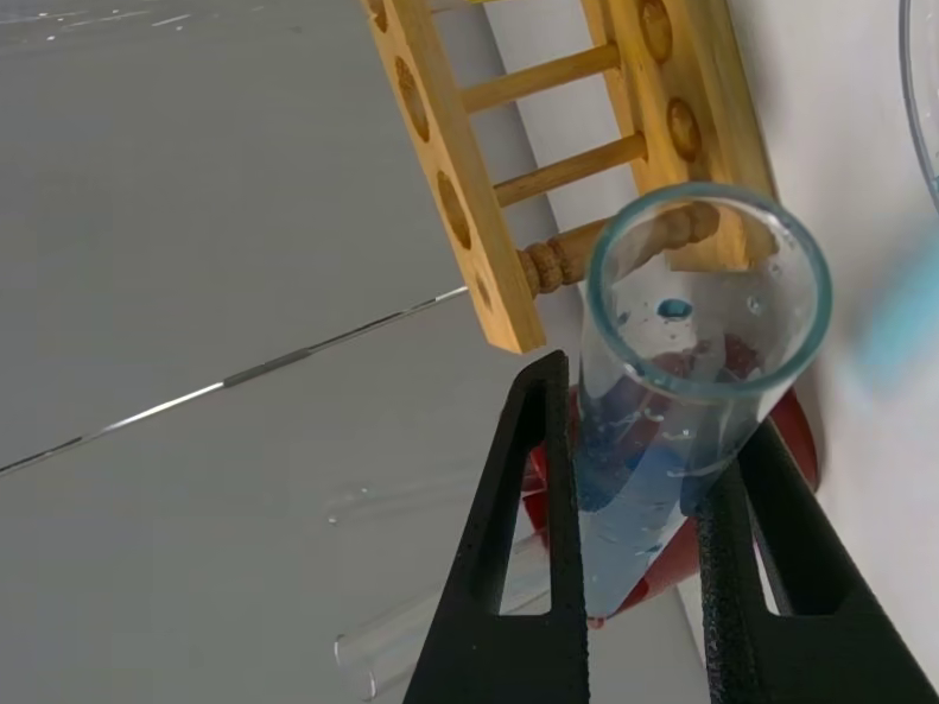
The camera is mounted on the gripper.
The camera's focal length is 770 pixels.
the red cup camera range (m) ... 0.253
